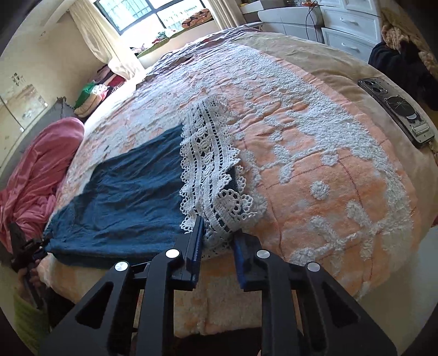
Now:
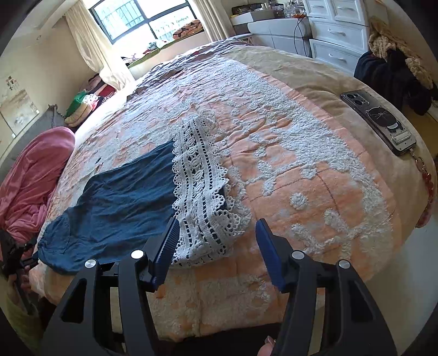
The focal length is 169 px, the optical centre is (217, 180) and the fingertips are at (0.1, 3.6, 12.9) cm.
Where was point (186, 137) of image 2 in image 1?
[195, 119]
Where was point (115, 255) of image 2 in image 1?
[117, 244]
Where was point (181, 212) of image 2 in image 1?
[189, 199]
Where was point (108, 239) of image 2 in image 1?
[111, 227]
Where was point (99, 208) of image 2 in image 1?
[104, 195]
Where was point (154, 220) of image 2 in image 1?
[161, 208]
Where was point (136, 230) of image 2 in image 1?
[142, 218]
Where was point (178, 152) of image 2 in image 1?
[187, 134]
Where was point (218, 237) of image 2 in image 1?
[225, 223]
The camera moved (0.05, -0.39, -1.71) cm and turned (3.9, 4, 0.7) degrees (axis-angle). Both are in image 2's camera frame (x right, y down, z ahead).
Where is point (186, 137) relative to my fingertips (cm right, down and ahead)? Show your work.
In image 1: (195, 119)
Lens distortion: small
With the camera's turn undone = (195, 119) rotated by (-3.9, -4, -0.7) degrees = (183, 131)
Disparity in y = 131 - 137 = -6 px, too small to triangulate
Depth by eye ≈ 24.3 cm
Right of the camera ≈ -4.6 cm
Down from the camera ≈ -6.4 cm
From the fingertips = (right, down, depth) - fingertips = (-4.6, -6.4, 24.3) - (0.1, 3.6, 12.9) = (-4.7, -10.0, 11.4) cm
Is that point where the fingertips would close? no
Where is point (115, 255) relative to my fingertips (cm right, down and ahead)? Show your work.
In image 1: (117, 244)
Lens distortion: too large to triangulate
Depth by eye ≈ 17.2 cm
Right of the camera ≈ -13.2 cm
Down from the camera ≈ 9.7 cm
From the fingertips = (right, down, depth) - fingertips = (-13.2, 9.7, 17.2) - (0.1, 3.6, 12.9) = (-13.3, 6.1, 4.3) cm
Is that point where the fingertips would close? no
